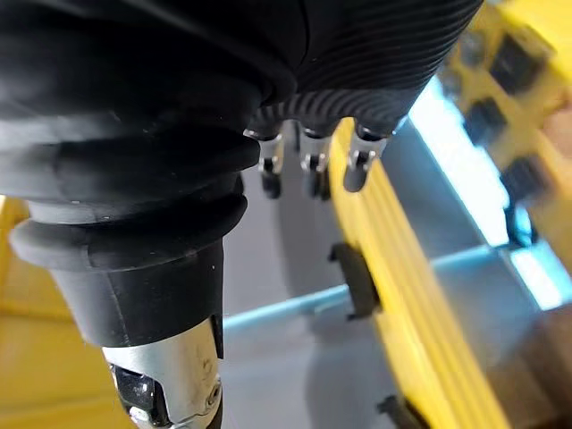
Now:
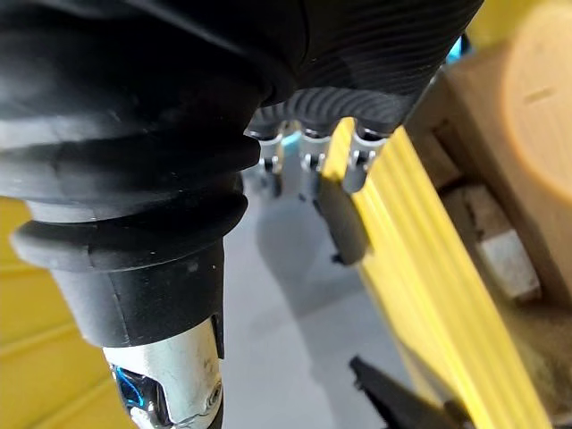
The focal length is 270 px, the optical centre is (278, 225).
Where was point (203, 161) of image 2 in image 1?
on the gripper
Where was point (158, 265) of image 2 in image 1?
on the gripper
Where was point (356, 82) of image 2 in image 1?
on the gripper
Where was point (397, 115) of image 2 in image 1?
on the gripper
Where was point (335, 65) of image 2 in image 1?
on the gripper
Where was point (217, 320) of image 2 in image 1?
on the gripper
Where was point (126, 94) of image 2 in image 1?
on the gripper
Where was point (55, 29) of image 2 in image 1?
on the gripper
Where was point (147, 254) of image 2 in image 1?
on the gripper
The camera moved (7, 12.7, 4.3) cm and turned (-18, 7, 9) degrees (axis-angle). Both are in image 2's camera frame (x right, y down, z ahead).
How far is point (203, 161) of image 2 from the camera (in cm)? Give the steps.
Same point in image 1: it moves with the camera, so can't triangulate
Estimated depth ≈ 5.8 cm
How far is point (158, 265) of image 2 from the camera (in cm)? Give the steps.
Same point in image 1: it moves with the camera, so can't triangulate
Estimated depth ≈ 6.8 cm
